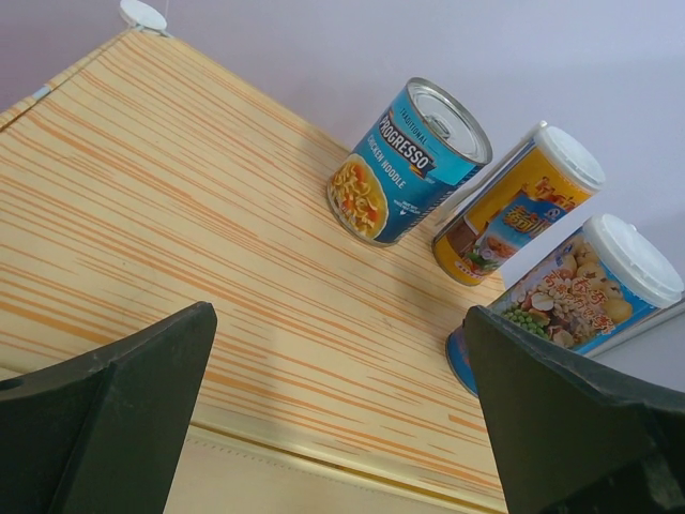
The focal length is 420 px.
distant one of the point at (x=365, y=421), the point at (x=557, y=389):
The point at (x=365, y=421).
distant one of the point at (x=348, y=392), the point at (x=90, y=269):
The point at (x=348, y=392).
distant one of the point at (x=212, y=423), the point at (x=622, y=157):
The point at (x=622, y=157).
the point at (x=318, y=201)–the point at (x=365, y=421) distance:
18.1 centimetres.
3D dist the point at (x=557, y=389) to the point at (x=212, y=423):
14.9 centimetres.
